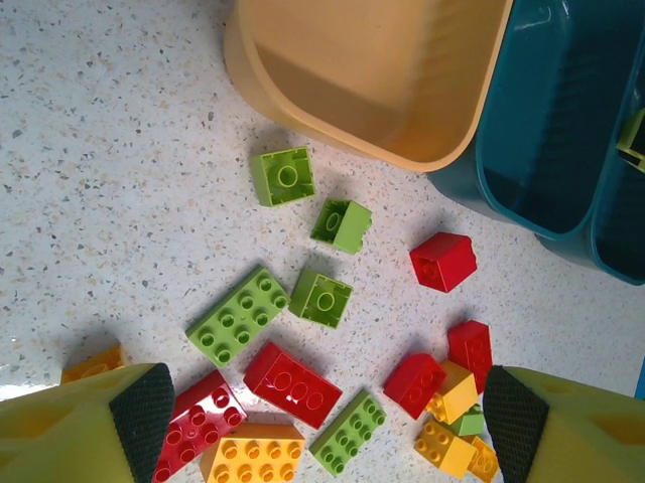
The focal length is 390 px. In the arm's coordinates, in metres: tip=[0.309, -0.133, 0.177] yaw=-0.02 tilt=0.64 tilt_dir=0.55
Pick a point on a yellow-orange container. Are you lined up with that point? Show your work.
Yellow-orange container: at (384, 79)
Going straight down, the gripper lands at: (181, 264)
Gap right in the picture ≈ 0.148 m
Gap up in the picture ≈ 0.122 m
Picture right, in the arm's axes = (cos(yaw), sin(yaw)) = (cos(-0.02), sin(-0.02)) = (1.000, -0.020)
Picture up, in the arm's axes = (-sin(yaw), cos(yaw)) = (0.020, 1.000)
Move = gap right × picture right + gap up × picture up = 0.148 × (1.000, -0.020) + 0.122 × (0.020, 1.000) = (0.150, 0.119) m
New position = tip + move = (0.309, -0.133) + (0.150, 0.119) = (0.459, -0.014) m
Length of the move = √(0.150² + 0.119²) = 0.191 m
Lined up (within 0.02 m)? 0.191 ≥ 0.02, so no
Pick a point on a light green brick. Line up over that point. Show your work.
Light green brick: at (353, 428)
Going straight down, the gripper lands at: (181, 264)
Gap right in the picture ≈ 0.118 m
Gap up in the picture ≈ -0.141 m
Picture right, in the arm's axes = (cos(yaw), sin(yaw)) = (cos(-0.02), sin(-0.02)) = (1.000, -0.020)
Picture up, in the arm's axes = (-sin(yaw), cos(yaw)) = (0.020, 1.000)
Move = gap right × picture right + gap up × picture up = 0.118 × (1.000, -0.020) + (-0.141) × (0.020, 1.000) = (0.115, -0.143) m
New position = tip + move = (0.309, -0.133) + (0.115, -0.143) = (0.424, -0.276) m
Length of the move = √(0.115² + (-0.143)²) = 0.184 m
Lined up to begin with (within 0.02 m)? 0.184 ≥ 0.02, so no
